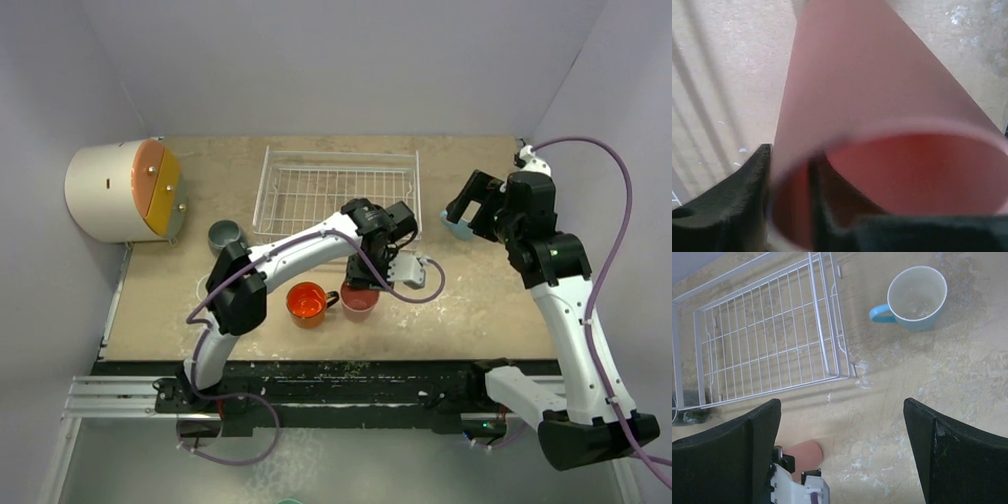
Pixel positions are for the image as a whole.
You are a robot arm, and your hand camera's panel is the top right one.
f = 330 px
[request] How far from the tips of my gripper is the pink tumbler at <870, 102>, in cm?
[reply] 5.6
